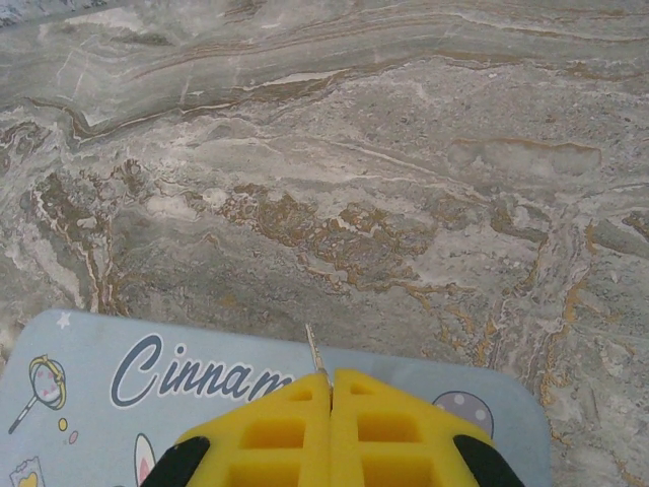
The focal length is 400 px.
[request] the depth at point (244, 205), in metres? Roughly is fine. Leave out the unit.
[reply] 0.23
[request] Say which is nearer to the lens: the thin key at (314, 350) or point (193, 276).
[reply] thin key at (314, 350)
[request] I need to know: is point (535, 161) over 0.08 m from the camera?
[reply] Yes
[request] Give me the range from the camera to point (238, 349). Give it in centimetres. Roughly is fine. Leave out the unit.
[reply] 12
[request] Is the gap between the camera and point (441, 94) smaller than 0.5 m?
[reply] Yes
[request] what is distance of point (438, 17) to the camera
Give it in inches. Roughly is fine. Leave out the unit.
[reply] 10
